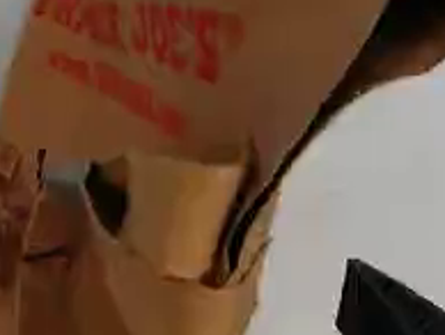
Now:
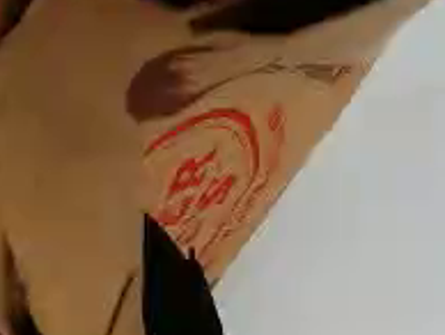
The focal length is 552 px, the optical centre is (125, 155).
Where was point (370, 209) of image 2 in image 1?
[280, 322]
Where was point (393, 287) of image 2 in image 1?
out of view
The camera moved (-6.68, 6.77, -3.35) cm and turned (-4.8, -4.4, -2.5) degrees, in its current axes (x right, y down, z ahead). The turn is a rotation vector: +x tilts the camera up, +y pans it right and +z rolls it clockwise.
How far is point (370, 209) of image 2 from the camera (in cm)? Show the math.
Match in image 1: (280, 322)
Lens distortion: small
With the camera's turn undone = (280, 322) rotated by (4.8, 4.4, 2.5) degrees = (316, 284)
Parallax in y = 284 - 209 = 75 px
Pixels from centre = 284 - 155 = 129 px
Depth = (focal length * move down - pixels from centre * move ahead) / parallax = (552 * 6.77 - 129 * (-3.35)) / 75 = (3737.04 - (-432.15)) / 75 = 4169.19 / 75 = 55.6 cm
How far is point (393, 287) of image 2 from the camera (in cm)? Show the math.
Match in image 1: out of view, so can't triangulate
Depth by eye ≈ 59.4 cm
